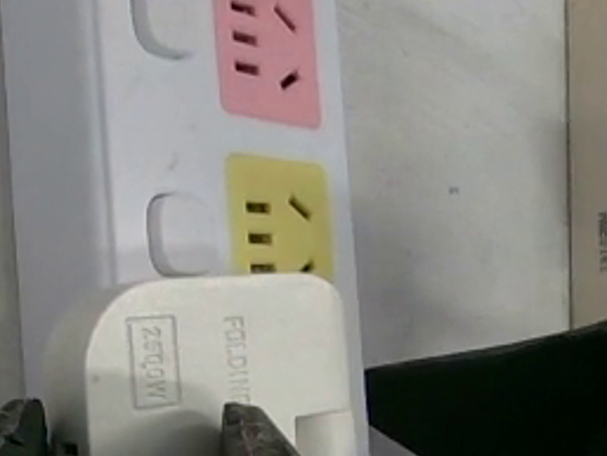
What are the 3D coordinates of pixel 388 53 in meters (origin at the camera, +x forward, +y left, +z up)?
(0.307, -0.026, 0.055)

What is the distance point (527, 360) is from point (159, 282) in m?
0.14

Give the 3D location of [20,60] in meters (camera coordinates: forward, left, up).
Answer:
(0.174, 0.054, 0.032)

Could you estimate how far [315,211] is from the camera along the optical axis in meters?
0.20

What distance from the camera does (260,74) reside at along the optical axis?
0.20 meters

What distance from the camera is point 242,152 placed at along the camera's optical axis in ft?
0.62

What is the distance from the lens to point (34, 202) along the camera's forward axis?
0.559 ft

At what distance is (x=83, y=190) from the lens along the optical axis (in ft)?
0.53

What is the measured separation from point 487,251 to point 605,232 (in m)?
0.08

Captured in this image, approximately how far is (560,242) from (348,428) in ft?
0.83

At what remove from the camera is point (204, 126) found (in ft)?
0.59

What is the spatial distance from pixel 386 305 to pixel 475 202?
7.6 cm

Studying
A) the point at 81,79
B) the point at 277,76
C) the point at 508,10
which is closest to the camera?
the point at 81,79

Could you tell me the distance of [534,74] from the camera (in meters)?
0.40

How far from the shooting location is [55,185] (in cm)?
16.6

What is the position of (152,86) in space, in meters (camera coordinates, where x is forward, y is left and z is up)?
(0.171, 0.028, 0.026)

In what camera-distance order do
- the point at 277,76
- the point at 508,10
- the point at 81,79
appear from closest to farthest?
the point at 81,79 → the point at 277,76 → the point at 508,10

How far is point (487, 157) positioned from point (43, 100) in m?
0.22

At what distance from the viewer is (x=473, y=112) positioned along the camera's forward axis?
352mm

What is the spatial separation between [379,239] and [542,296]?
118 mm

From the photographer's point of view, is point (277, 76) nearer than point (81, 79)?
No
